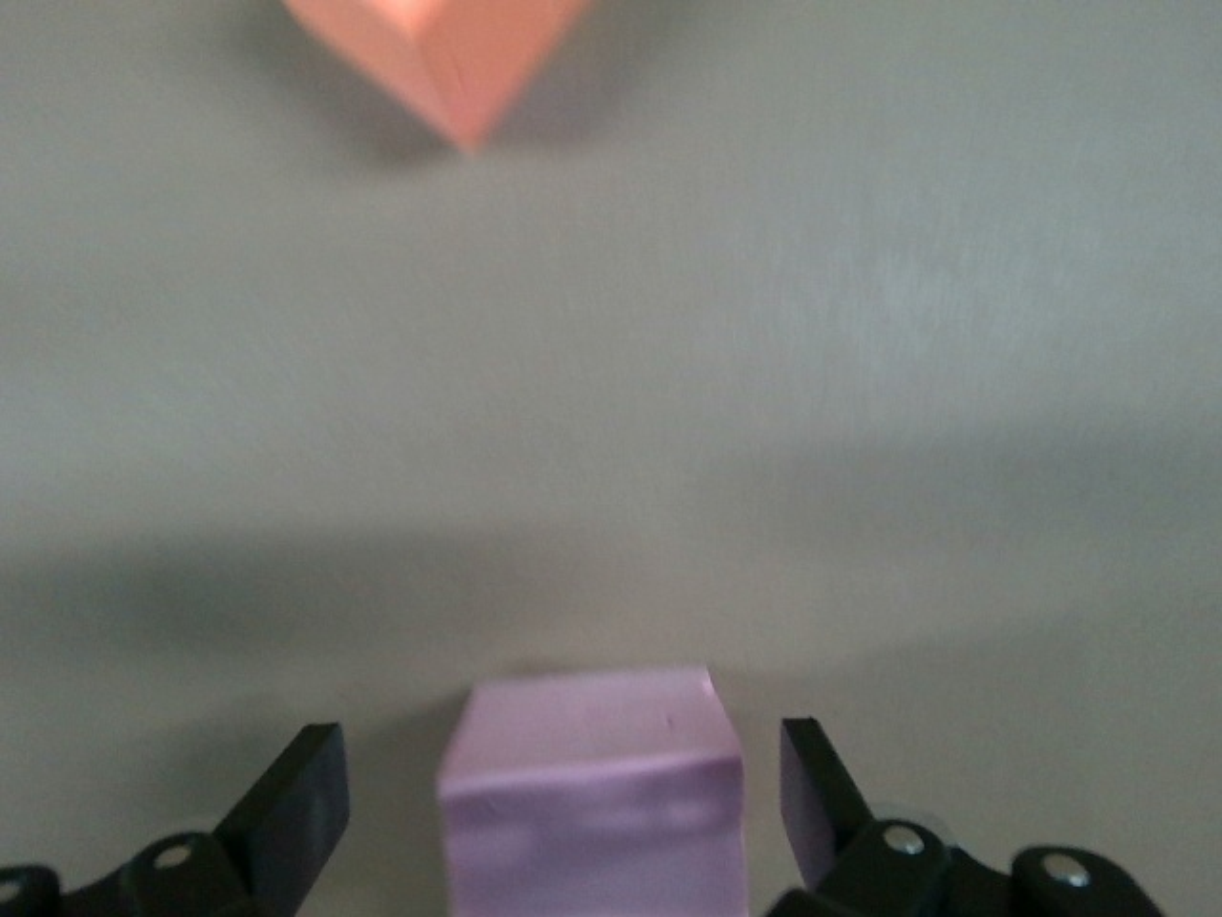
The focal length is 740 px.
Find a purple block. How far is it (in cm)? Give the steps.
Location: (592, 788)
Opposite edges: (440, 801), (741, 791)
Size in the image = √((741 − 440)² + (801 − 791)²) = 301 px
True size ≈ 6.0 cm
Depth = focal length × true size ÷ size in the image = 740 × 6.0 ÷ 301 = 14.8 cm
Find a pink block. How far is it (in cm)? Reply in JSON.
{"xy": [455, 58], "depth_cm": 15.7}
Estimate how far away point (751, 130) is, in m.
0.20
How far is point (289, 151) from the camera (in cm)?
19.2
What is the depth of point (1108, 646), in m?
0.20
